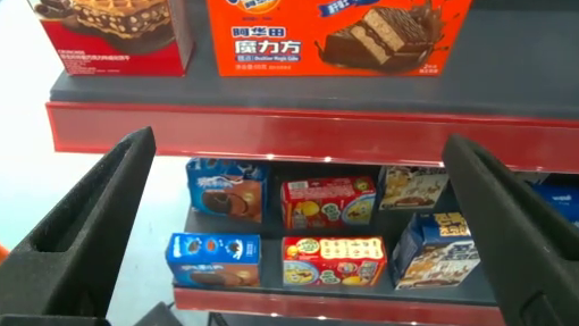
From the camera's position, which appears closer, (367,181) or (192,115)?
(192,115)

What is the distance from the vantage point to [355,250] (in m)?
0.527

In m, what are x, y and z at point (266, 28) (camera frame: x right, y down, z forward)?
(-0.016, -0.090, 0.249)

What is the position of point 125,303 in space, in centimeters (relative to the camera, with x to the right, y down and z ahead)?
(-47.9, 41.1, 104.9)

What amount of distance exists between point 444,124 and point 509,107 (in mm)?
48

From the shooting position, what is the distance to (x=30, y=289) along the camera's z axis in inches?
2.66

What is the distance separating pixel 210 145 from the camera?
274mm

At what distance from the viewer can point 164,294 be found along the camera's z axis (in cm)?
106.4

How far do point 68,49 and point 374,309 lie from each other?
0.529m

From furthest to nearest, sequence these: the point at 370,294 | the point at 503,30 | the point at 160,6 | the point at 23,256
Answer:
the point at 370,294 > the point at 503,30 > the point at 160,6 > the point at 23,256

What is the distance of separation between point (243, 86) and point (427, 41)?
0.132 m

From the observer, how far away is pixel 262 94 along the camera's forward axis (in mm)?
265

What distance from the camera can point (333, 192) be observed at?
0.584 m

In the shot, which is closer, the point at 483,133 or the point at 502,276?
the point at 502,276

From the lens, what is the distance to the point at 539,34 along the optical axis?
32.9cm

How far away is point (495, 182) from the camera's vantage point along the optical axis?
0.102 m

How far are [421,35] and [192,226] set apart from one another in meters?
0.500

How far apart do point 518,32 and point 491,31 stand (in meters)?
0.023

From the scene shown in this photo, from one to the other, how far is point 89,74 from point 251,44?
0.416ft

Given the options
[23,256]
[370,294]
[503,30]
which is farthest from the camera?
[370,294]

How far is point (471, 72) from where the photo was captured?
293 mm

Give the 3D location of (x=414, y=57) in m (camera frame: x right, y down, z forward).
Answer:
(0.089, -0.075, 0.270)

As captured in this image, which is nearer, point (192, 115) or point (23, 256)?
point (23, 256)
